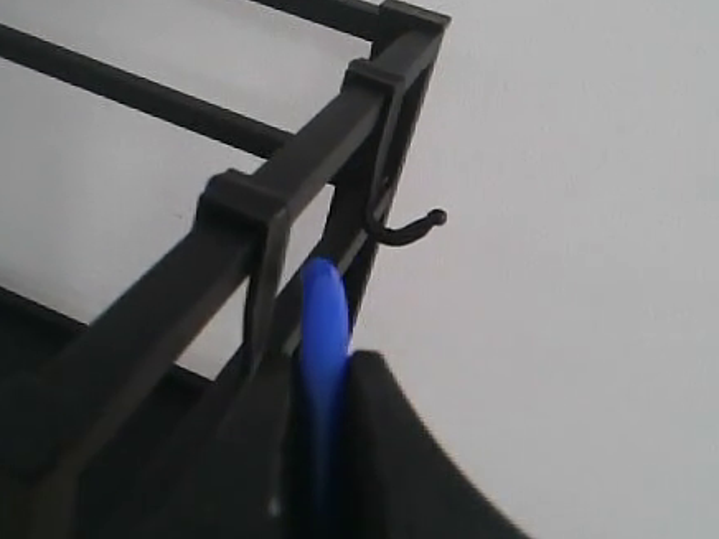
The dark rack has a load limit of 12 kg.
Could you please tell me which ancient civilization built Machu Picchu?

The Inca civilization built Machu Picchu.

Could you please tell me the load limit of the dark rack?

12 kg

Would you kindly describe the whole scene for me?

A dark frame made of straight bars runs diagonally through the left part of the view, with hook-like pieces hung over one of its rails. A blue, rounded tip and blurry dark parts, likely belonging to the gripper, rise from the bottom. The background is a plain, light grey wall.

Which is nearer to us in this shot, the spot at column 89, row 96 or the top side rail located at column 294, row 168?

In this photo, of the spot at column 89, row 96 and the top side rail located at column 294, row 168, the one closer to the camera is the top side rail located at column 294, row 168.

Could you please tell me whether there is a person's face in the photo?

No, there is no face in the photo.

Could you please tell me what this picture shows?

It shows a dark rack with hooks hanging from its side rail, seen against a pale wall, with a blue-tipped gripper in the foreground.

